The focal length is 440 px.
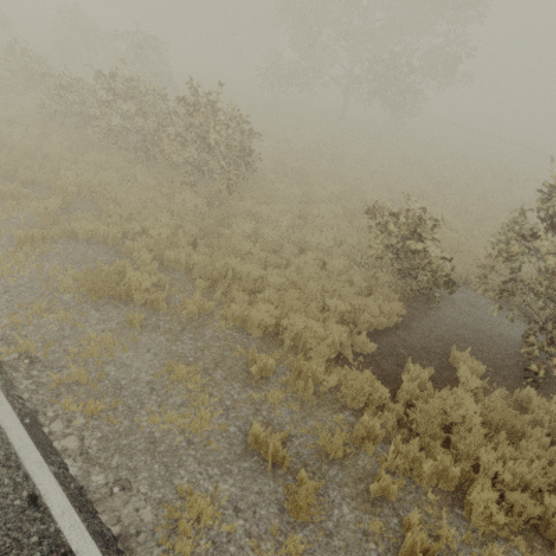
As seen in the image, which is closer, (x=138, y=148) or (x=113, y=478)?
(x=113, y=478)

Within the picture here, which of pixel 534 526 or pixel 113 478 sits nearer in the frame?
pixel 113 478

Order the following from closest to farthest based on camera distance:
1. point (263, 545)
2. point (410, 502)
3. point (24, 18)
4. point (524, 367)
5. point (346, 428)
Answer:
point (263, 545) < point (410, 502) < point (346, 428) < point (524, 367) < point (24, 18)

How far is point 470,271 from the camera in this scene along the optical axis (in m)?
11.6

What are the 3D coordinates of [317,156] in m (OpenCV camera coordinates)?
(1.76, -5.33, 18.72)

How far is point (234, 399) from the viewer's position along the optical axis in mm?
6395

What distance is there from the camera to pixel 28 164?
12.2m

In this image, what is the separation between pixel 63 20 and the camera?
27.2 metres

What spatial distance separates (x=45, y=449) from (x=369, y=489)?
3.64 metres

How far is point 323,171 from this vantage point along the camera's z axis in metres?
17.6

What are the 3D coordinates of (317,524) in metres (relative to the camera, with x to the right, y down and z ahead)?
(0.46, 2.61, 5.07)

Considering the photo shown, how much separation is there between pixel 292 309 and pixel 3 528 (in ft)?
15.9

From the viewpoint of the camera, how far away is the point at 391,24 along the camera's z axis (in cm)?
2358

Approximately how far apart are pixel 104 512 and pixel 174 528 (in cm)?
70

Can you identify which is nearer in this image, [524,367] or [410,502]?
[410,502]

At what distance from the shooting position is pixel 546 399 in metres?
7.94

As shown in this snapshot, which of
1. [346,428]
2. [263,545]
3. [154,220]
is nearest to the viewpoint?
[263,545]

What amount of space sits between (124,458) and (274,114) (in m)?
23.7

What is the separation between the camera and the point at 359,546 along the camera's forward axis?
4.93 meters

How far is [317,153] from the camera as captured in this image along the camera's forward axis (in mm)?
19496

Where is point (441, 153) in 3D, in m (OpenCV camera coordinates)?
(10.29, -7.86, 26.43)

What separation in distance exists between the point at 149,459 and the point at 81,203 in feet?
24.5
